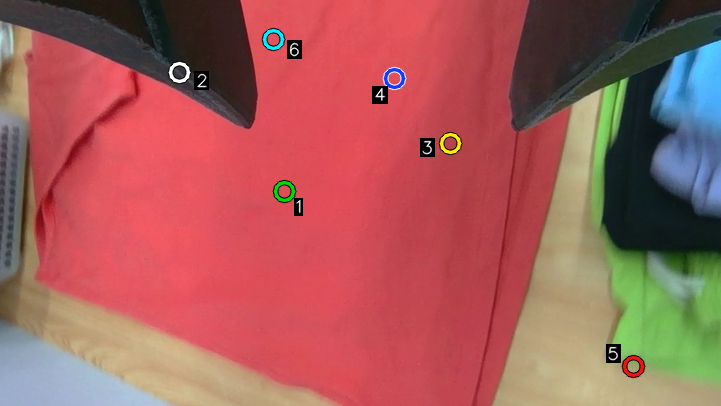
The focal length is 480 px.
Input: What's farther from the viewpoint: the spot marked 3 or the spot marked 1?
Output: the spot marked 1
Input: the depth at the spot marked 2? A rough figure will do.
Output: 10 cm
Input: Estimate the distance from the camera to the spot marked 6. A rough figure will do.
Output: 43 cm
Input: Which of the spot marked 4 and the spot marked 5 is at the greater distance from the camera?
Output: the spot marked 4
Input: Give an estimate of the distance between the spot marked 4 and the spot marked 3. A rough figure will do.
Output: 7 cm
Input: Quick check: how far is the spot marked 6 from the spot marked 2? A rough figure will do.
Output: 35 cm
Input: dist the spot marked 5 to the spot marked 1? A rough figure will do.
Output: 30 cm
